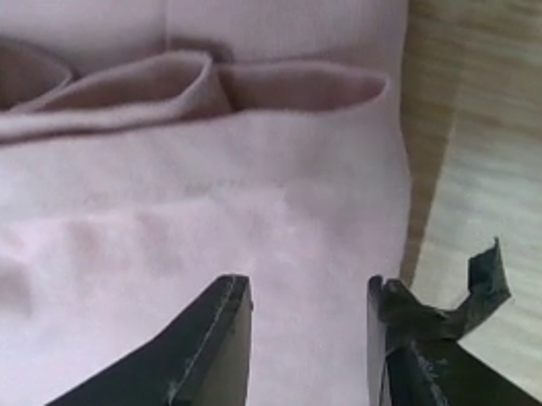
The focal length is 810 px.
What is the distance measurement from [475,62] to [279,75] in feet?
0.136

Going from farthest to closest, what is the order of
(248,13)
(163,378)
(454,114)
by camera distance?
(454,114)
(248,13)
(163,378)

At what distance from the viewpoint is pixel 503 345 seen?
0.624ft

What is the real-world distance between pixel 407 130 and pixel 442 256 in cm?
3.2

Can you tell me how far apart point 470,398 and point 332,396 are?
11.8cm

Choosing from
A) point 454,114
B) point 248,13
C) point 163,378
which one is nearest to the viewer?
point 163,378

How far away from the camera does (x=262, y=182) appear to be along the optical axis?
15.9 centimetres

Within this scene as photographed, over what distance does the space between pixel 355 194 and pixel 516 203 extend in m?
0.037

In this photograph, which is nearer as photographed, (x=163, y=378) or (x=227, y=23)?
(x=163, y=378)

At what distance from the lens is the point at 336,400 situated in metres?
0.203

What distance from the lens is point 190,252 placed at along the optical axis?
18.1cm

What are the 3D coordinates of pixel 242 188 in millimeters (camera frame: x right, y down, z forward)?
(-6, -3, 162)

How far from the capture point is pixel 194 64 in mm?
150

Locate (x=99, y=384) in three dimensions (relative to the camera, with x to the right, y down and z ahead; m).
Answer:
(-0.019, 0.020, 0.092)

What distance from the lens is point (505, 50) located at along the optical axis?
15.6 cm

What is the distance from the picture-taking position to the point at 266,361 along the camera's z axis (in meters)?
0.199

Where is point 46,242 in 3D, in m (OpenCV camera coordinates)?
(-0.052, 0.009, 0.190)

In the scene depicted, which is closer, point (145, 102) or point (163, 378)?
point (163, 378)

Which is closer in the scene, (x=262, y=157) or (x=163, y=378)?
(x=163, y=378)

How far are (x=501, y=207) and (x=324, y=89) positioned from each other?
0.052 metres

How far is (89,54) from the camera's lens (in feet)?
0.537

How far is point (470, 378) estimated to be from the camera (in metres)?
0.094
